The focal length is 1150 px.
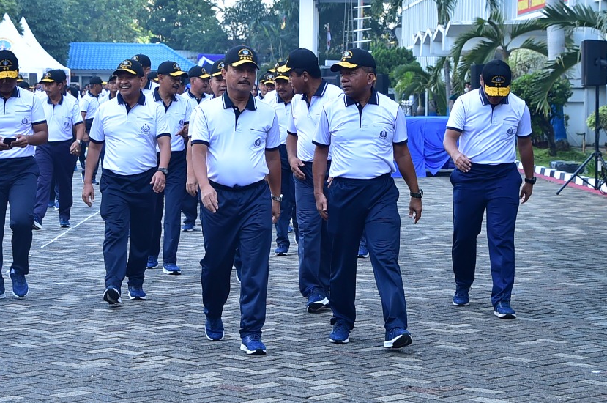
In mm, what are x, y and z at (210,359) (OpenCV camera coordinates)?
(-589, 999, 7316)

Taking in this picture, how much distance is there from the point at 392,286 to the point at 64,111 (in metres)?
8.50

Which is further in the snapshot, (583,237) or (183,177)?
(583,237)

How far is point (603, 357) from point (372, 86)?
7.58ft

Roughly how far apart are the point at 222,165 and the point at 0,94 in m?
3.00

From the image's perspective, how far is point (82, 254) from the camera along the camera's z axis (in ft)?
41.1

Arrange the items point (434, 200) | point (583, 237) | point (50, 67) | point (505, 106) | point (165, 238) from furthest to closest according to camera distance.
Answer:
point (50, 67) → point (434, 200) → point (583, 237) → point (165, 238) → point (505, 106)

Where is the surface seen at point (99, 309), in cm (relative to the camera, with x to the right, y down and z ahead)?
(-162, 86, 913)

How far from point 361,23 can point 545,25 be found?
1318 inches

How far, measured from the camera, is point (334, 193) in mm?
7769

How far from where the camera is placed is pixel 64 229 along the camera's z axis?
48.9 feet

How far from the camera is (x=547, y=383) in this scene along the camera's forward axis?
22.2 ft

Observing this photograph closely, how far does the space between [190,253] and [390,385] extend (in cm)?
635

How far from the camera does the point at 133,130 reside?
375 inches

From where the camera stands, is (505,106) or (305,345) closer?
(305,345)

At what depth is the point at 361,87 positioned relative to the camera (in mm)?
7610

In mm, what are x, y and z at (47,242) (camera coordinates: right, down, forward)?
(-3023, 489, 13525)

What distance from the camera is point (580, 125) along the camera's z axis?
32.0 metres

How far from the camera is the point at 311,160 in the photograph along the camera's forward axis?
986cm

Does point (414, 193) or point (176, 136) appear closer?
point (414, 193)

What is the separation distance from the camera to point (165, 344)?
7.74 m

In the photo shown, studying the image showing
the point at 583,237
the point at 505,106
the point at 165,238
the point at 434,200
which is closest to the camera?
the point at 505,106

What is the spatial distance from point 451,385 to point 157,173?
3.54 m
